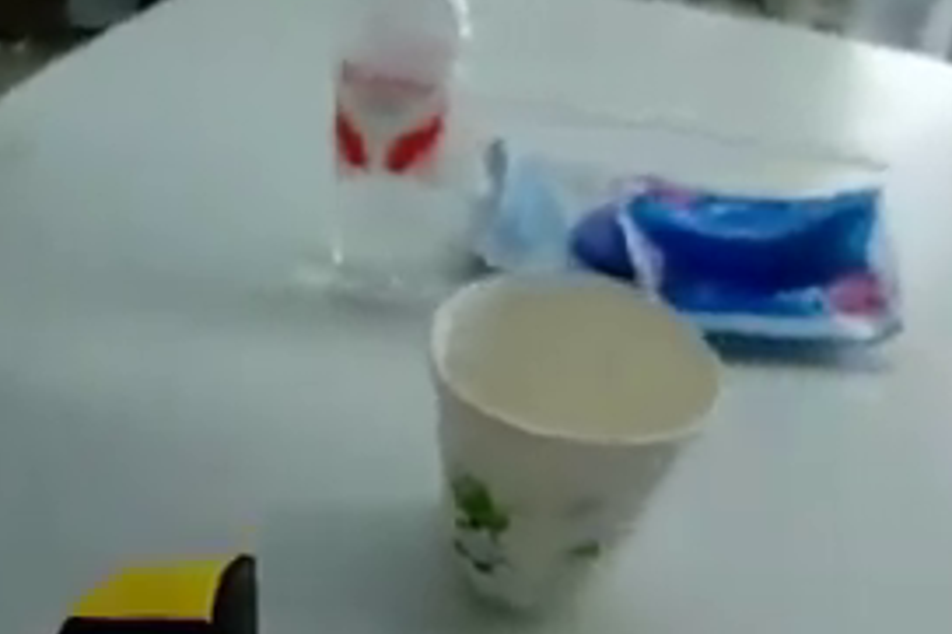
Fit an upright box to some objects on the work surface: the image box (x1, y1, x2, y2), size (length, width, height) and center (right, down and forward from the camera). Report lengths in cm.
1. white paper cup: [430, 273, 721, 613]; [7.4, 6.4, 8.2]; [2.2, 4.1, 20.8] cm

